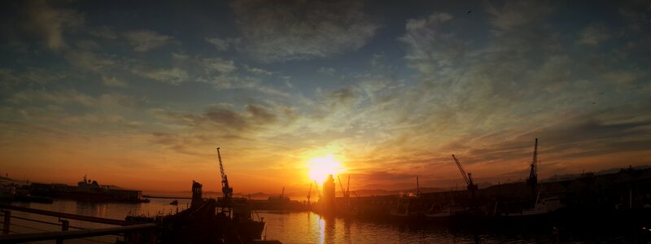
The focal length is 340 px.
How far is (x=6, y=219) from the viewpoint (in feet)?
32.8

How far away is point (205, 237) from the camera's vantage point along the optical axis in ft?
103

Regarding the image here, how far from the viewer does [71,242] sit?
163ft

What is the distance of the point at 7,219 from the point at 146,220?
76.5m

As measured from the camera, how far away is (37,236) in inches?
188

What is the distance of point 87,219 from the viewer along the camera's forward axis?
29.4 ft

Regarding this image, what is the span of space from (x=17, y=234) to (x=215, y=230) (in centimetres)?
3057

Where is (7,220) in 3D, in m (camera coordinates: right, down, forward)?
(-9.34, 2.88, 9.91)

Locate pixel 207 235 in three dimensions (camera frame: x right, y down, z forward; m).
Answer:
(-11.08, 10.69, 31.78)

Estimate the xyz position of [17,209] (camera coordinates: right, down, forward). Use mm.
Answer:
(-9415, 2674, 10312)

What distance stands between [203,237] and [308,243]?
2041 inches

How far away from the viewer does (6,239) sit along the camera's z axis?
166 inches

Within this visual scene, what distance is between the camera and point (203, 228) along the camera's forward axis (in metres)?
32.4

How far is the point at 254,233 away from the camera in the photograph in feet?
213

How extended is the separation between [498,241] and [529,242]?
633 cm

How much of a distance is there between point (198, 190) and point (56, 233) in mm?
61045

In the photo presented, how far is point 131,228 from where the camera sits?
644 cm

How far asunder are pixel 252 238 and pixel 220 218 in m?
26.4
